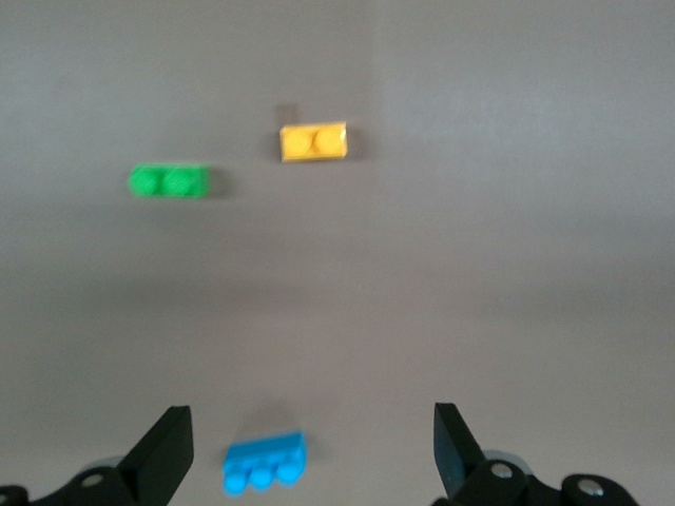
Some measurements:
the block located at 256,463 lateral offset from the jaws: 90 millimetres to the left
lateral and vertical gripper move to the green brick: 170 millimetres to the left, then 117 millimetres up
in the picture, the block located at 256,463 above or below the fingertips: below
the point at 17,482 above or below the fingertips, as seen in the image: below
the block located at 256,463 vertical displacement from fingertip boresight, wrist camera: 210 millimetres down
